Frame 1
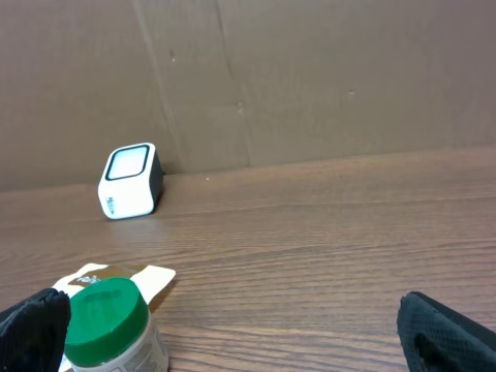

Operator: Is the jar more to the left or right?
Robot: left
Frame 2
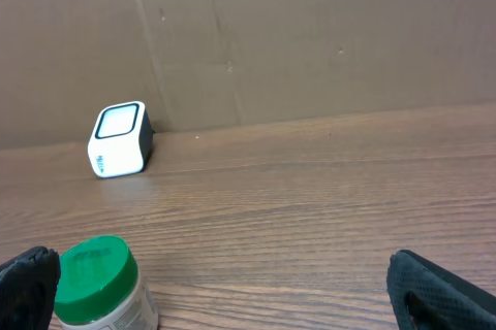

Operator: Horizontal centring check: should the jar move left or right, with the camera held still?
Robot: right
